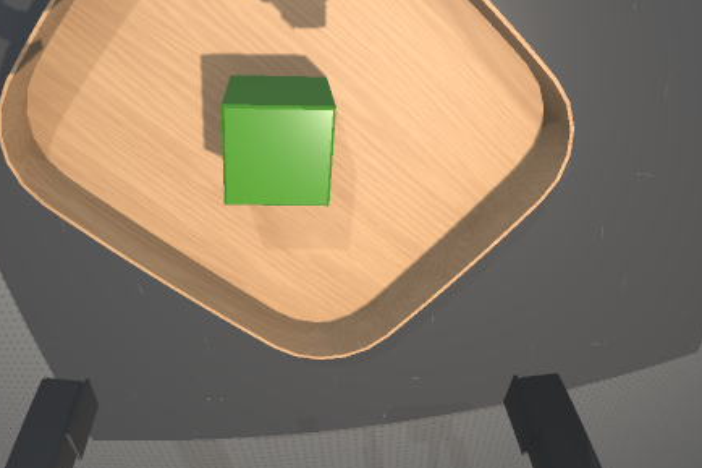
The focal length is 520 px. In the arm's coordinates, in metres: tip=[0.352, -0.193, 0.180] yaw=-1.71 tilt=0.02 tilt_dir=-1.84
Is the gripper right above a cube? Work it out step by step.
Cube: pixel (277, 140)
Where the gripper would land: (289, 148)
Gap right in the picture ≈ -0.006 m
Gap up in the picture ≈ 0.004 m
Picture right, in the arm's axes = (cos(yaw), sin(yaw)) = (cos(-1.71), sin(-1.71)) = (-0.139, -0.990)
Picture up, in the arm's axes = (-sin(yaw), cos(yaw)) = (0.990, -0.139)
Move = gap right · picture right + gap up · picture up = -0.006 · (-0.139, -0.990) + 0.004 · (0.990, -0.139) = (0.005, 0.005) m
New position = tip + move = (0.352, -0.193) + (0.005, 0.005) = (0.357, -0.188) m
Distance to move = √(0.005² + 0.005²) = 0.007 m
Lined up (within 0.02 m)? 0.007 < 0.02, so yes
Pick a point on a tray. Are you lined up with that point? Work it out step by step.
Tray: pixel (283, 8)
Where the gripper would land: (289, 148)
Gap right in the picture ≈ -0.002 m
Gap up in the picture ≈ 0.057 m
Picture right, in the arm's axes = (cos(yaw), sin(yaw)) = (cos(-1.71), sin(-1.71)) = (-0.139, -0.990)
Picture up, in the arm's axes = (-sin(yaw), cos(yaw)) = (0.990, -0.139)
Move = gap right · picture right + gap up · picture up = -0.002 · (-0.139, -0.990) + 0.057 · (0.990, -0.139) = (0.057, -0.006) m
New position = tip + move = (0.352, -0.193) + (0.057, -0.006) = (0.409, -0.199) m
Distance to move = √(0.057² + (-0.006)²) = 0.057 m
Lined up (within 0.02 m)? 0.057 ≥ 0.02, so no
